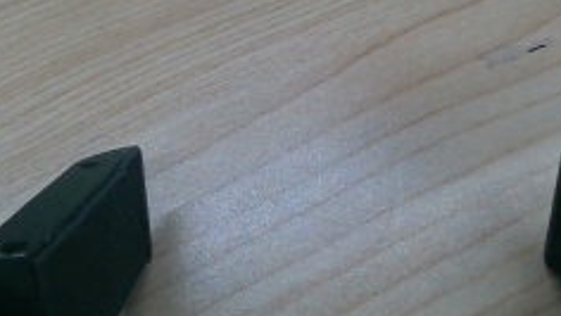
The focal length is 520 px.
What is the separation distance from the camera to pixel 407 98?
119 millimetres

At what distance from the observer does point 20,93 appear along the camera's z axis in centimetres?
12.1

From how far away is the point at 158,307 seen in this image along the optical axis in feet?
0.325

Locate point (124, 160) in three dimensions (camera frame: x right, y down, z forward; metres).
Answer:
(-0.026, 0.000, 0.086)

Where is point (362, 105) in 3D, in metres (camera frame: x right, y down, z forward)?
(0.019, -0.012, 0.118)

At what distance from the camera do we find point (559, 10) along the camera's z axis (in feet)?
0.426

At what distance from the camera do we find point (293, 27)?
0.129 metres

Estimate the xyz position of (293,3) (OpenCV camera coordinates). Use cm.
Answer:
(0.3, -4.0, 13.3)

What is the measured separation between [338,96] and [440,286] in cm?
4.8

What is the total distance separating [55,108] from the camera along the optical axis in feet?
0.392

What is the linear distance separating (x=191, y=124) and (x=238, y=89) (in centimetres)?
1.4

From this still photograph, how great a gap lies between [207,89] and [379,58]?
0.042m

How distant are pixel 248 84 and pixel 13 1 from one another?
0.067 metres

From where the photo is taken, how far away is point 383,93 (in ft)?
0.392

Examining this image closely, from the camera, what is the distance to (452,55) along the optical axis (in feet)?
0.407

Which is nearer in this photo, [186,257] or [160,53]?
[186,257]

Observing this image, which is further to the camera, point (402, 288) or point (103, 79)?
point (103, 79)

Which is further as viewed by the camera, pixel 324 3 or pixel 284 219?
pixel 324 3

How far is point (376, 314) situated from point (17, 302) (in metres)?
0.061

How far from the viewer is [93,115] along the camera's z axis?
118 millimetres

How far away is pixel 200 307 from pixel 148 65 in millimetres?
59
